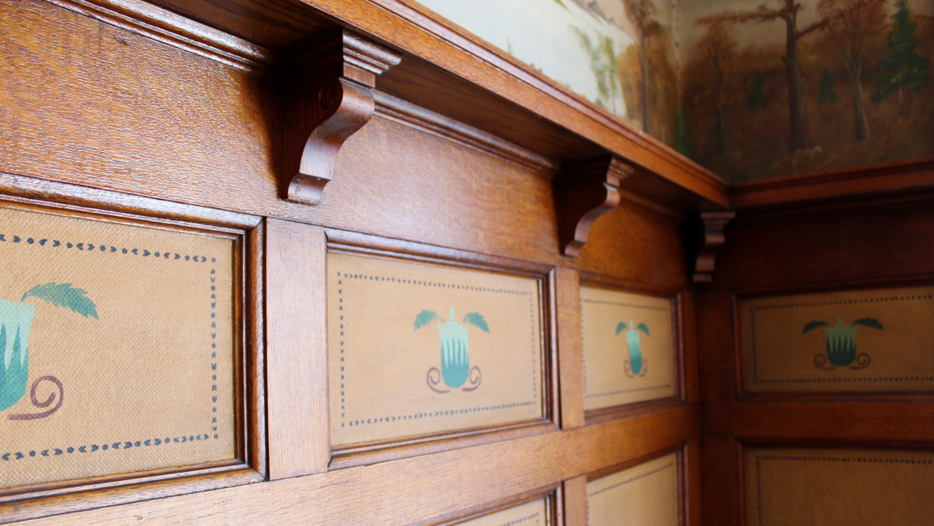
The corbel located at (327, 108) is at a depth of 100.8 centimeters.
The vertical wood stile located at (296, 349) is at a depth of 104.0 centimeters.
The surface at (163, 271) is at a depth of 95.8 centimeters.
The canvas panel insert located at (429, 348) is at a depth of 123.2 centimeters.
